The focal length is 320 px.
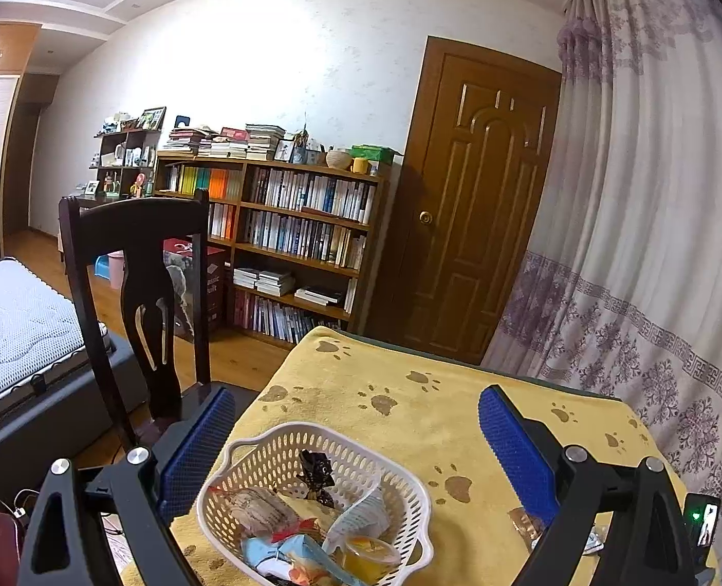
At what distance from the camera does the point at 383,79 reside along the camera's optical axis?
1581mm

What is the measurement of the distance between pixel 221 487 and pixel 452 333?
183.7 centimetres

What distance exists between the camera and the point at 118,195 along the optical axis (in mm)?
2042

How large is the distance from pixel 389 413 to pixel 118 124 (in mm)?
3226

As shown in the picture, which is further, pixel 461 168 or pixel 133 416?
pixel 461 168

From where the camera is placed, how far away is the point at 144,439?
21.81 inches

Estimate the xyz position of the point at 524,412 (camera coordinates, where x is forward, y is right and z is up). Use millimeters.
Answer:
(492, 301, -215)

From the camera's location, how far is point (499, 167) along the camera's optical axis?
1.588 m

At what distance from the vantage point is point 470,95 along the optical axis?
4.921 feet

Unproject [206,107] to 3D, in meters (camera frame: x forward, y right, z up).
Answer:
(1.843, -1.130, 1.386)

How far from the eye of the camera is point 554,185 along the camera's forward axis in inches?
50.87

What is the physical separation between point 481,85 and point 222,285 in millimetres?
2012

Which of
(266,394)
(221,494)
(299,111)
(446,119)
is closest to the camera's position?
(221,494)

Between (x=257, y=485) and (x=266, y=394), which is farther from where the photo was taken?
(x=266, y=394)

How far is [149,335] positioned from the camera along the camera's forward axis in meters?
0.608

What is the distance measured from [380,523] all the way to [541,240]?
60.22 inches

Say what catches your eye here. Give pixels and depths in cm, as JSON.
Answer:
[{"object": "basket", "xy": [412, 485], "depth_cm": 24.9}]

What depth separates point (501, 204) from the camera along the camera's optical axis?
164.3 cm
